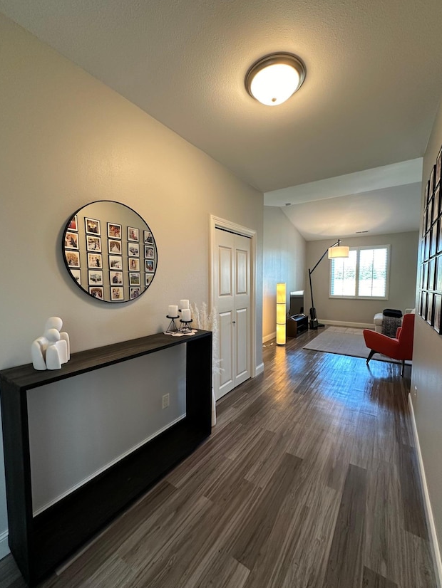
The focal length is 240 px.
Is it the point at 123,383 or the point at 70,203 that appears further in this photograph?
the point at 123,383

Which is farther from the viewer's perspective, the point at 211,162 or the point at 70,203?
the point at 211,162

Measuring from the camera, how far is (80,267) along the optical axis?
1.48 m

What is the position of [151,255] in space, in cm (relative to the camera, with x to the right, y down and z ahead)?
(-55, -30, 192)

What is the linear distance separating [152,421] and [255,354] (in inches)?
73.7

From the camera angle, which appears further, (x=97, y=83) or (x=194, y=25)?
(x=97, y=83)

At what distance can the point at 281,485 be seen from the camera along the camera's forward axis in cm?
166

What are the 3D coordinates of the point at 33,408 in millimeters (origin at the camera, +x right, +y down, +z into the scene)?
(-1042, 640, 1321)

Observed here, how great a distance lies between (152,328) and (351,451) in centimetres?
194

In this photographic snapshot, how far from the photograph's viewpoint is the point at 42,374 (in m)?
1.15

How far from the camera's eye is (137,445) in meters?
1.90

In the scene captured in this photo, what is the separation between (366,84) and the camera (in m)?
1.59

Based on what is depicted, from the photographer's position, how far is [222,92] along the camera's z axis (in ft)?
5.44

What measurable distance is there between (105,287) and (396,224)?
7.21 meters

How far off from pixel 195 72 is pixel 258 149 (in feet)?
3.29

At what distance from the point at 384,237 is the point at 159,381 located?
24.6ft

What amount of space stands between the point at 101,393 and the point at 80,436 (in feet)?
0.89

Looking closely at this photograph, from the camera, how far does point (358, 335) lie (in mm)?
6089

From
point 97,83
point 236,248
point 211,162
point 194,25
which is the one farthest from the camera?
point 236,248

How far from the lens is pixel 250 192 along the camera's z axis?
326cm

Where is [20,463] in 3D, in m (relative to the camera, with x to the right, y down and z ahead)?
(-0.91, 0.76, 1.07)

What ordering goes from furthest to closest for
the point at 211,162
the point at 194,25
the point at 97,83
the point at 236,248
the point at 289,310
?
the point at 289,310, the point at 236,248, the point at 211,162, the point at 97,83, the point at 194,25

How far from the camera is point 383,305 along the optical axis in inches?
274
